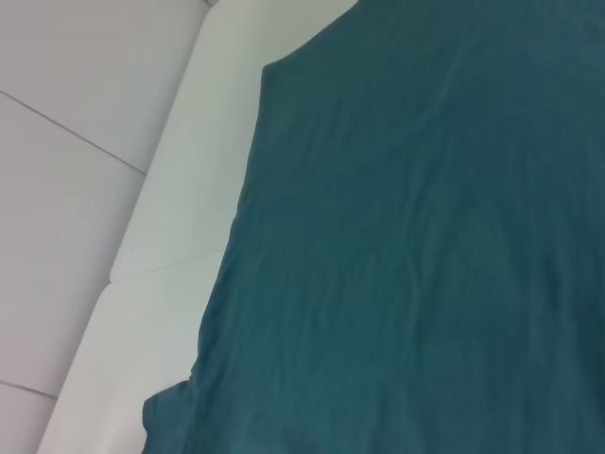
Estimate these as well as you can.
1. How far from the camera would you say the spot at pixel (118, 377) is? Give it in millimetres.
About 705mm.
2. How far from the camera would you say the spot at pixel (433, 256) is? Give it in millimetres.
About 412mm.
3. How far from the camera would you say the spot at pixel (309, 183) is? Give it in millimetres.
About 581mm.
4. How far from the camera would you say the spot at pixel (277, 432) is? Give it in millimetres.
About 447mm.
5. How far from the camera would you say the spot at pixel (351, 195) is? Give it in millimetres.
About 518mm.
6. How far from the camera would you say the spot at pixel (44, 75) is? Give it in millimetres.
About 903mm.
